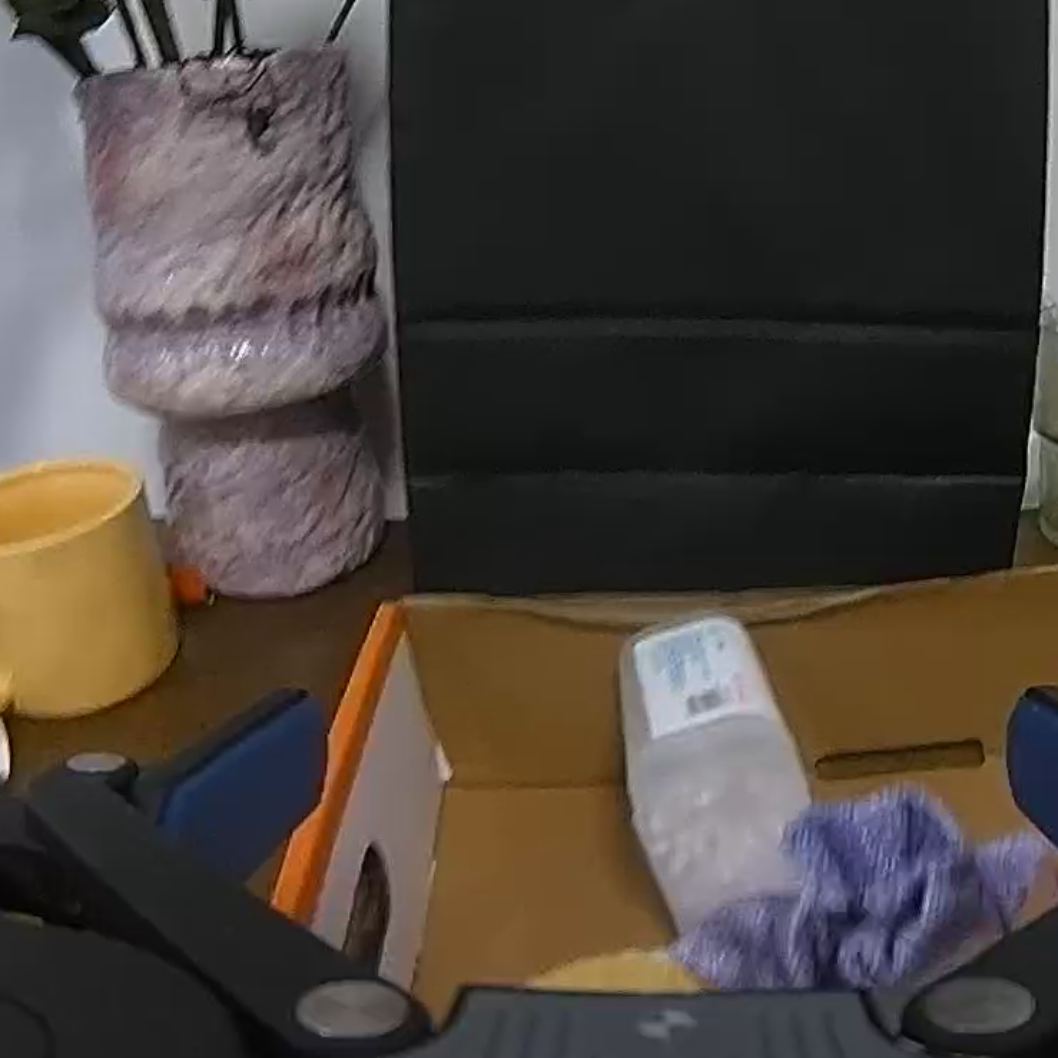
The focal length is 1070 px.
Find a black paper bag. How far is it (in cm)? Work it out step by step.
Position in the image: (717, 118)
Edges: (395, 208), (1043, 194)
Span in pixels = sqrt((1043 - 395)^2 + (208 - 194)^2) = 648 px
Real span: about 24.7 cm
Depth = focal length * real span / span in pixels = 1070 * 24.7 / 648 = 40.8 cm
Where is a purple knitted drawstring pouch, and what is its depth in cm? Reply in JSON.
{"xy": [901, 892], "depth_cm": 15.8}
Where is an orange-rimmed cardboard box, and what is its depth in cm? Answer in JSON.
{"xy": [463, 848], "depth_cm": 30.9}
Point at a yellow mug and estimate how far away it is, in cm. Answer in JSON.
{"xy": [49, 576], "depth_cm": 34.9}
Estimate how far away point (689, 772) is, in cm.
25.3
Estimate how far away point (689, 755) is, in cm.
25.6
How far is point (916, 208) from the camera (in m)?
0.39
